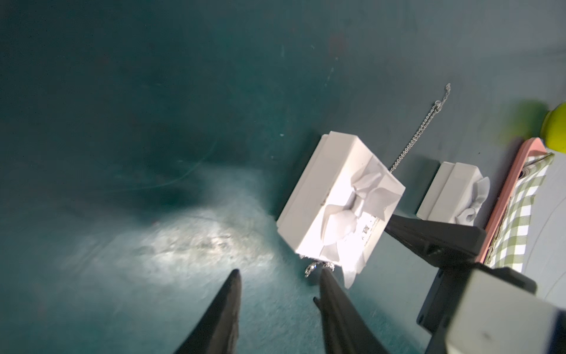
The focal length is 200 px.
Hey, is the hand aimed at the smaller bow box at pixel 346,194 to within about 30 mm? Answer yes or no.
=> No
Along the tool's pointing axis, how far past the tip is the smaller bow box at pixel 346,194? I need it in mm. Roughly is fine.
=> For the fingertips to be even with the smaller bow box at pixel 346,194, the arm must advance 39 mm.
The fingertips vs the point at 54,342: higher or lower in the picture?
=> The fingertips are higher in the picture.
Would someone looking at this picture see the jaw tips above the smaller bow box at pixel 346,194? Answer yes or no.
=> No.
